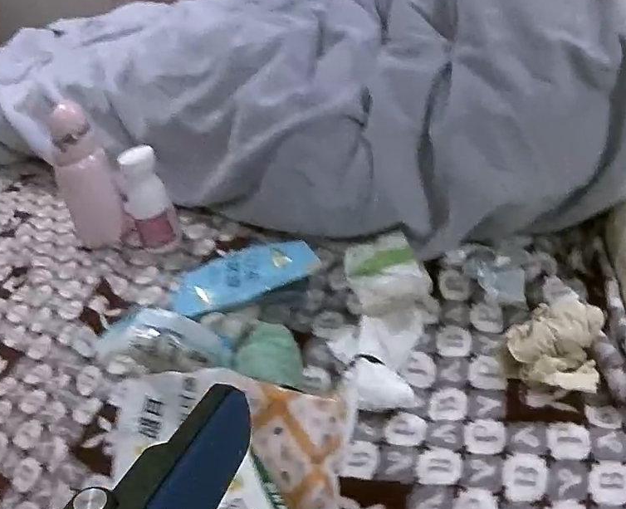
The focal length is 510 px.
Where along the depth axis is the crumpled paper wad located at 554,344, counting from the camera (centimeters)? Number only.
28.4
Where along the depth axis is the patterned blanket located at 536,496, counting from the camera (centimeters)? Number only.
23.1
Where along the depth axis is the blue packet located at 248,278, counting from the camera (centimeters)? Number only.
38.7
Where along the depth axis is the torn printed bag located at 295,445, counting from the camera (centimeters)? Number only.
23.8
Where along the depth axis is the spot at pixel 435,75, counting from the camera (centimeters)? Number only.
38.3
Where along the depth axis is the white wrapper located at 381,357, counting from the camera (centimeters)? Number only.
33.6
